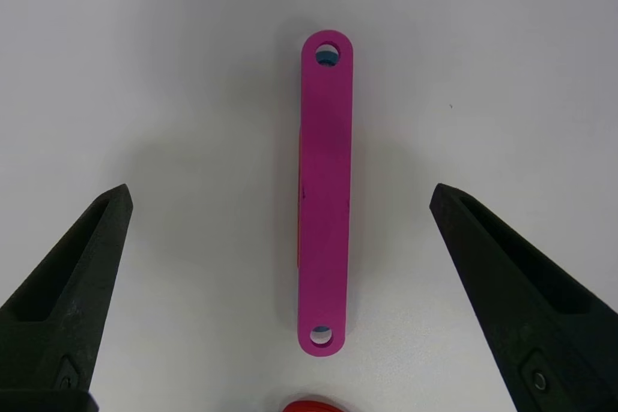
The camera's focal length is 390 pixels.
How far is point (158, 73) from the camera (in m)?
0.166
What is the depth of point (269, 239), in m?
0.171
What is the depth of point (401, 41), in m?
0.162
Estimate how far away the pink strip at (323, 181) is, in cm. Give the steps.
True size ≈ 13.0 cm
Endpoints: (320, 355), (327, 30)
Size in the image = √((327 - 320)² + (355 - 30)²) = 325 px
Depth = focal length × true size / size in the image = 390 × 13.0 / 325 = 15.6 cm
